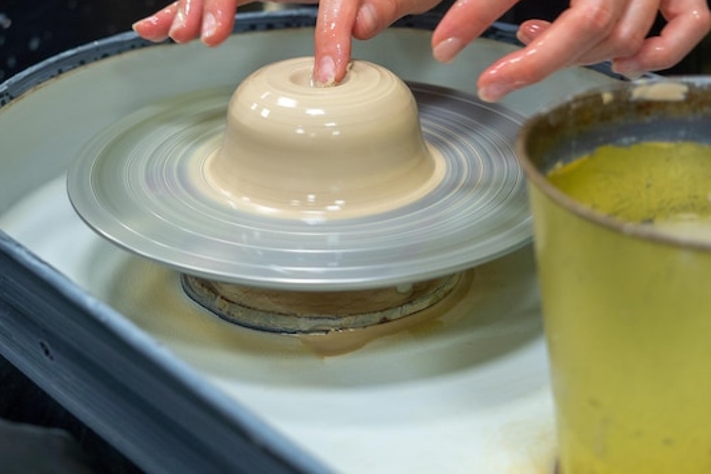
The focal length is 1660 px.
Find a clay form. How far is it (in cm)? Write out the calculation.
Pixel: (322, 143)
Opposite edges: (210, 159), (426, 143)
Span in the image = √((426 − 210)² + (159 − 143)²) = 217 px
Real span ≈ 12.2 cm
Depth = focal length × real span / span in the image = 1660 × 12.2 / 217 = 93.3 cm
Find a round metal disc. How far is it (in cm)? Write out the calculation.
Pixel: (303, 253)
Opposite edges: (71, 196), (527, 204)
Span in the image = √((527 − 71)² + (204 − 196)²) = 456 px
Real span ≈ 25.3 cm
Depth = focal length × real span / span in the image = 1660 × 25.3 / 456 = 92.1 cm
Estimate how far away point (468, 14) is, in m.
0.901
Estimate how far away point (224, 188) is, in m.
0.955
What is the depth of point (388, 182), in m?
0.937
